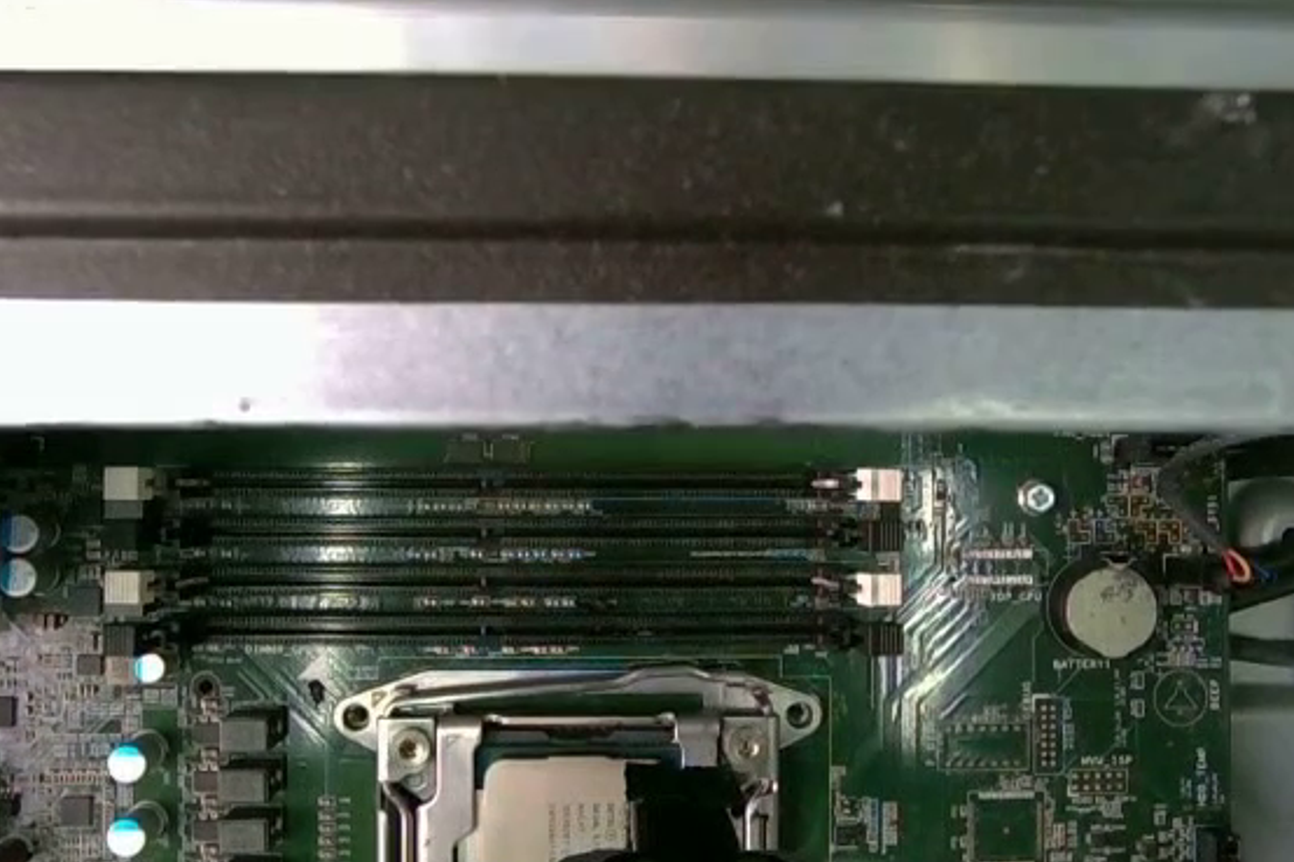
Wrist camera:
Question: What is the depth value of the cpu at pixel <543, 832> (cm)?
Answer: 18.7

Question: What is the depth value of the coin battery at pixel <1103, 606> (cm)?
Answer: 19.4

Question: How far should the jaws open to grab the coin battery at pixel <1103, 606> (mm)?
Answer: 23

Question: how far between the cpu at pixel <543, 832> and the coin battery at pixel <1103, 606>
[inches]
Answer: 5.0

